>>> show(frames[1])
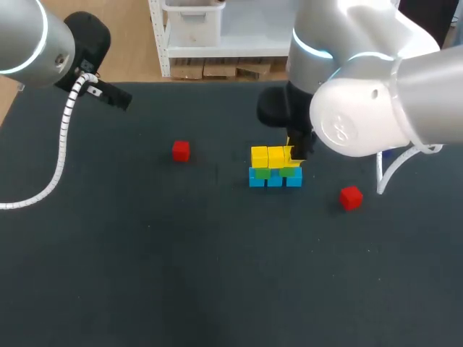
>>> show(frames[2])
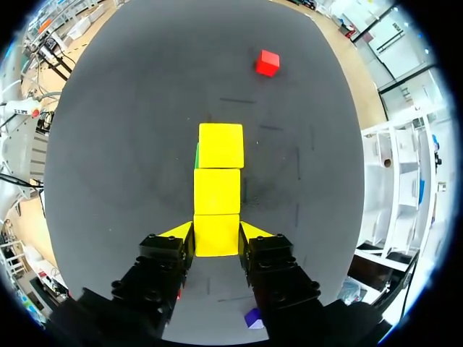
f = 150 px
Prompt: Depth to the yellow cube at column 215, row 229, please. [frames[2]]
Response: Around 9.2 centimeters.

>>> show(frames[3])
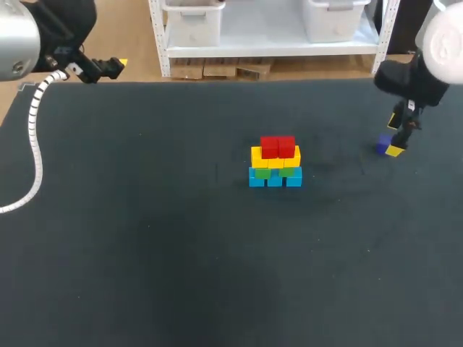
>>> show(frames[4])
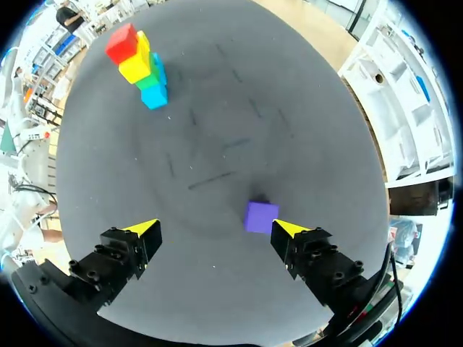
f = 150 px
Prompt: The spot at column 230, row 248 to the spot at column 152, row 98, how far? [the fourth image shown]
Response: Around 22.5 centimeters.

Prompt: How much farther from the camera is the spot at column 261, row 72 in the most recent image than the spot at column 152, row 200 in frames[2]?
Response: 2.9 centimeters.

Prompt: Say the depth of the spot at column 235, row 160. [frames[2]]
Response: Around 9.6 centimeters.

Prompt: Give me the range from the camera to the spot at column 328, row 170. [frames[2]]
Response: Around 20.9 centimeters.

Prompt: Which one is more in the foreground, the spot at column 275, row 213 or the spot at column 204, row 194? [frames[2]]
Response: The spot at column 204, row 194.

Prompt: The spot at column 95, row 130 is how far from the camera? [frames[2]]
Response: Around 16.9 centimeters.

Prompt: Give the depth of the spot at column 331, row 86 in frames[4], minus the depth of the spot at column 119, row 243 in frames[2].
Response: 2.9 centimeters.

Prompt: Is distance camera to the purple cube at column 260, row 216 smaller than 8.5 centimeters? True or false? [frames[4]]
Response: False.

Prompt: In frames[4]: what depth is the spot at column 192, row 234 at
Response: Around 17.2 centimeters.

